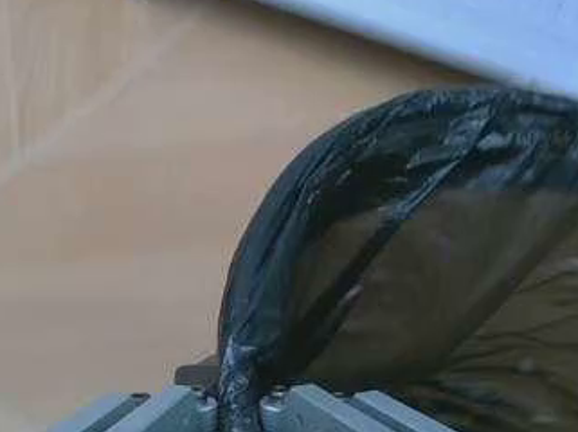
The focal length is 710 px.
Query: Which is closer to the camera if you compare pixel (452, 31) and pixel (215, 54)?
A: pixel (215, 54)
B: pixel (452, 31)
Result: B
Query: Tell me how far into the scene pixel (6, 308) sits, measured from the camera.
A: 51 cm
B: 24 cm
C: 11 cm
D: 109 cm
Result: A
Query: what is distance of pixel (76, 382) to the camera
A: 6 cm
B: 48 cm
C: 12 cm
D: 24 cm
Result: B
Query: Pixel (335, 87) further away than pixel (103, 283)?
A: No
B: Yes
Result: B
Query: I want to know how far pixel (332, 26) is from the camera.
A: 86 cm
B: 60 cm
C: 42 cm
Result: A
